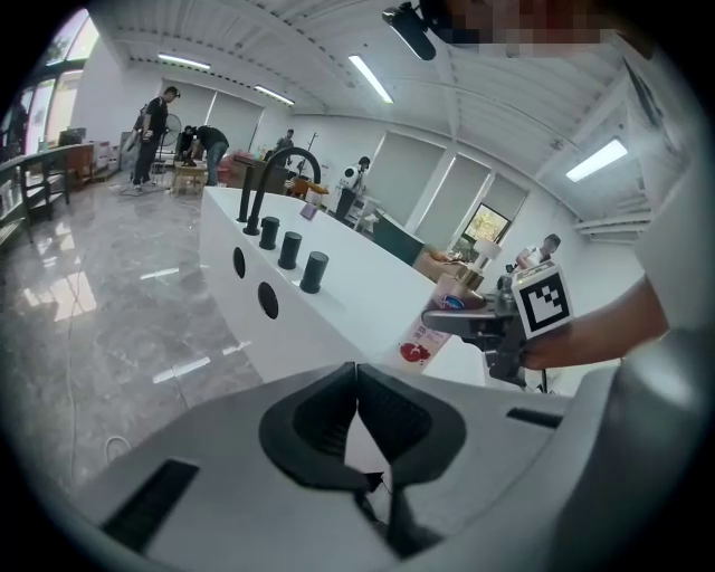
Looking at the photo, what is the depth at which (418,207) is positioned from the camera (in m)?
3.455

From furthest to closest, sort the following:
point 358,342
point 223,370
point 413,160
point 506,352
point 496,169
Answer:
point 413,160
point 496,169
point 223,370
point 358,342
point 506,352

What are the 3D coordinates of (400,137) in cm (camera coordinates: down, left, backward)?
(-346.6, -104.5, -324.6)

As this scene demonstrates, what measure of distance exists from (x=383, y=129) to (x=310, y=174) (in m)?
2.470

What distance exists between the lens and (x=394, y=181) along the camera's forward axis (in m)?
3.575

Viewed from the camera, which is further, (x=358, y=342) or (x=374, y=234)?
(x=374, y=234)

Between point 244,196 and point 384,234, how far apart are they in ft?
9.791

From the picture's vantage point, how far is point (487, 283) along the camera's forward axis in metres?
3.071

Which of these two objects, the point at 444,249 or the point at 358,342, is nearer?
the point at 358,342

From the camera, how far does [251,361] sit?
66.4 centimetres

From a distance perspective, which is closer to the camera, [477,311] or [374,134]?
[477,311]

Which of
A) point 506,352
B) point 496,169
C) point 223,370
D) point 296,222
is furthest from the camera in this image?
point 496,169

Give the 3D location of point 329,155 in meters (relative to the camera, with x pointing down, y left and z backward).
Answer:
(-3.609, 0.792, -4.115)

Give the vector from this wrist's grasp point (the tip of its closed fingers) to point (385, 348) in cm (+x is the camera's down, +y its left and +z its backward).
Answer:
(8.0, -5.1, -21.6)

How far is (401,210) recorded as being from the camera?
12.039 ft

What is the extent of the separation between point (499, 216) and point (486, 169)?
40.73 inches

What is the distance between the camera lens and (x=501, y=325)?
0.173 metres

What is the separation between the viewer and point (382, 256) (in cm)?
100.4

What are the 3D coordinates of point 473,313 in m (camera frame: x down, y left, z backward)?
(0.040, -0.149, -0.190)

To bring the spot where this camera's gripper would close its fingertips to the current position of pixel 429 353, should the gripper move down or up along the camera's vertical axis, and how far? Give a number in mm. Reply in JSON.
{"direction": "down", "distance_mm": 61}

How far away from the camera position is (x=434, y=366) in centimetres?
33.9

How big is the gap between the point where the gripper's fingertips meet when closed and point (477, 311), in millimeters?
173

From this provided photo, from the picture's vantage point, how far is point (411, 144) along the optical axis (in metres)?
3.178

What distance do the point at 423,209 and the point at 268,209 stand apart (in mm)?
3345

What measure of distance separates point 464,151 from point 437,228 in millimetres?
1833

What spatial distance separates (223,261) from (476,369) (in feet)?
3.194

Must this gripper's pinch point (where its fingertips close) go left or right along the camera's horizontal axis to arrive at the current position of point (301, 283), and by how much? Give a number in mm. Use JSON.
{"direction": "left", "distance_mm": 132}
